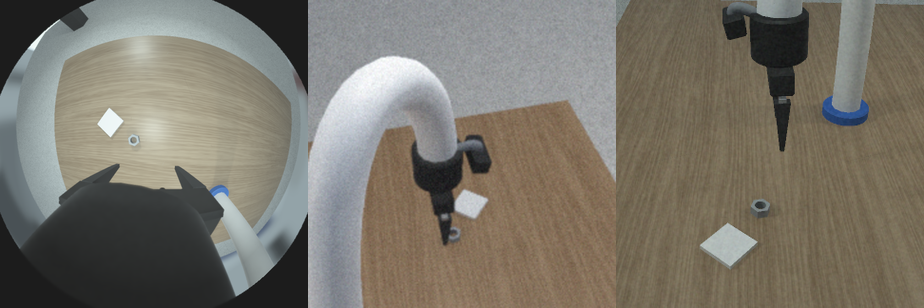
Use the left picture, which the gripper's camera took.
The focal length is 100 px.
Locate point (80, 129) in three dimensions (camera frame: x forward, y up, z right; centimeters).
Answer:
(25.4, 7.8, -23.0)

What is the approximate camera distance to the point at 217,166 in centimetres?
26.7

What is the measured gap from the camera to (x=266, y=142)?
23.1 cm

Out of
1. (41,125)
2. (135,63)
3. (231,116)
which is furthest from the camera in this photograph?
(41,125)

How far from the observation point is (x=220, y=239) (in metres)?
0.392

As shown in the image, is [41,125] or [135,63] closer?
[135,63]

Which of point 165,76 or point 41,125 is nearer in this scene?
point 165,76

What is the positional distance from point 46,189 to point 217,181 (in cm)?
292.7

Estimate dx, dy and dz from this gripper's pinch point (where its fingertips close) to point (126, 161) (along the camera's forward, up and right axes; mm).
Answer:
(119, -1, -65)

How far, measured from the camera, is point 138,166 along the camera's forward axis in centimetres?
27.6

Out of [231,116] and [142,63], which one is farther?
[231,116]

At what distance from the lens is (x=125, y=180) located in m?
0.290

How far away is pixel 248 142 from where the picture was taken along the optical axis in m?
0.240

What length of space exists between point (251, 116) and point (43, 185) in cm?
314.4

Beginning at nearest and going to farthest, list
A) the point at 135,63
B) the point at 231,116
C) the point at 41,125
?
the point at 135,63
the point at 231,116
the point at 41,125

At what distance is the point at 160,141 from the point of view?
0.255 meters

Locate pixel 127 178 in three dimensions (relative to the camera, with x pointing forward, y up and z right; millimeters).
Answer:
(288, -74, -79)

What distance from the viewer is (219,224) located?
34.2 cm

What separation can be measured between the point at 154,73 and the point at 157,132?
6.33 inches

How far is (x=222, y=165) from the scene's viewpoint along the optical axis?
26.5 centimetres

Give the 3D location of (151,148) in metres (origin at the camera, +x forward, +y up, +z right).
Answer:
(0.261, 0.015, -0.005)

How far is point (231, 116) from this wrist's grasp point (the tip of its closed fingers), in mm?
280

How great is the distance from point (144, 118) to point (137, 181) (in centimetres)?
17.7

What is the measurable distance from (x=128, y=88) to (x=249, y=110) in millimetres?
387

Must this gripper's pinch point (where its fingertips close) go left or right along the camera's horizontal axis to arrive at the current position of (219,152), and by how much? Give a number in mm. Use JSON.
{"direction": "right", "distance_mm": 200}

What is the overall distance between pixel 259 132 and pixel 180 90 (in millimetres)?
333
